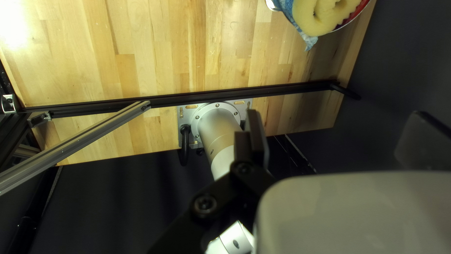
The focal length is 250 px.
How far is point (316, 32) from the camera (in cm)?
33.3
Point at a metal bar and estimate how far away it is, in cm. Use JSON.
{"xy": [80, 109], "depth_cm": 50.2}
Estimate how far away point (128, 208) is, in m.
0.738
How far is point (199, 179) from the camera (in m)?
0.834
